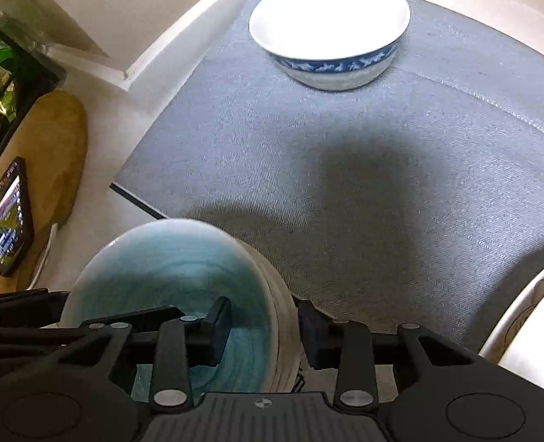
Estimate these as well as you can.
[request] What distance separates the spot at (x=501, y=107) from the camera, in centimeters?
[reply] 16.6 centimeters
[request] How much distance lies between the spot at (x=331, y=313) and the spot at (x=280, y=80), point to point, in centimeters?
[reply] 16.5 centimeters
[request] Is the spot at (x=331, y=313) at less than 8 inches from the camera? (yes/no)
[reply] yes
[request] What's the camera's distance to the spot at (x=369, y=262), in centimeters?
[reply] 15.9 centimeters
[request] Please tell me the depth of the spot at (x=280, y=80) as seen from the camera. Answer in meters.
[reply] 0.219 meters
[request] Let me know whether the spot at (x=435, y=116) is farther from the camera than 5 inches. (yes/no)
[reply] yes
